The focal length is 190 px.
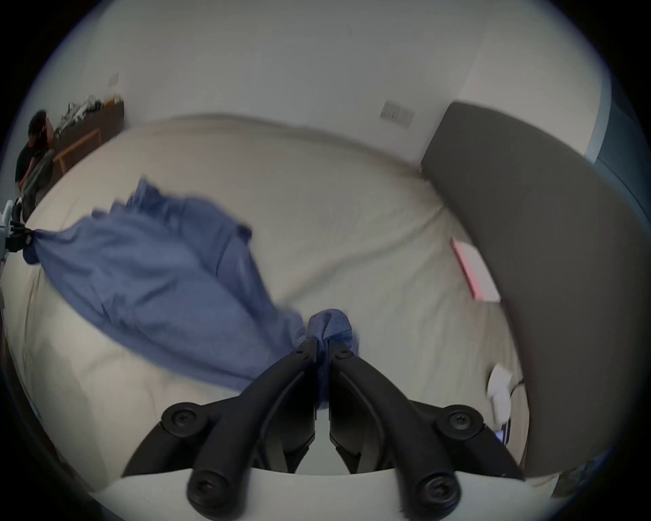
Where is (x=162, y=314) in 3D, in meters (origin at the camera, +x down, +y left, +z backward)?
(0.070, 0.211, -0.184)

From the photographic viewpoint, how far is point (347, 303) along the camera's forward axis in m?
0.292

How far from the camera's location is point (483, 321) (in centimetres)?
34.0

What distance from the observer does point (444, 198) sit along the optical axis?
0.745m

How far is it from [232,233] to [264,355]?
19.9 cm

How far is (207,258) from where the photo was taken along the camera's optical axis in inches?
10.25

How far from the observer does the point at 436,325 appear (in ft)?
1.001

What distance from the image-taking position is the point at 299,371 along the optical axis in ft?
0.248

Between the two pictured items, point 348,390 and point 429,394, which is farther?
point 429,394

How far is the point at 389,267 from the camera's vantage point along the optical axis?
1.208ft

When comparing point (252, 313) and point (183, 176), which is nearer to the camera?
point (252, 313)

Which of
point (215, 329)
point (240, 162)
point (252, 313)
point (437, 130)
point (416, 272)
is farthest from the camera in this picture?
point (437, 130)

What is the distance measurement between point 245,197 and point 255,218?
8.0cm

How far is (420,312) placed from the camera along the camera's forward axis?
315 mm

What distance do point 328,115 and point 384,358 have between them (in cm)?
113.1

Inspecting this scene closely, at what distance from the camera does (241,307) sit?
0.741 feet

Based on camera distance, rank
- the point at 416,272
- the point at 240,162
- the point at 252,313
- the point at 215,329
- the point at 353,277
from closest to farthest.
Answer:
1. the point at 215,329
2. the point at 252,313
3. the point at 353,277
4. the point at 416,272
5. the point at 240,162

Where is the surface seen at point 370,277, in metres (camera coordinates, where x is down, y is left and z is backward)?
(0.030, -0.081, -0.338)

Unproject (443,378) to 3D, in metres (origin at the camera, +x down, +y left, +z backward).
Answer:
(0.194, -0.194, -0.239)

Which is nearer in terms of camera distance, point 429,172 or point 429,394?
point 429,394

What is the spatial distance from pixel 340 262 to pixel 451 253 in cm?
36.0

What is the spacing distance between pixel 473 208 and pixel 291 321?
732 millimetres

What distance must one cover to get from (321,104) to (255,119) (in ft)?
1.253
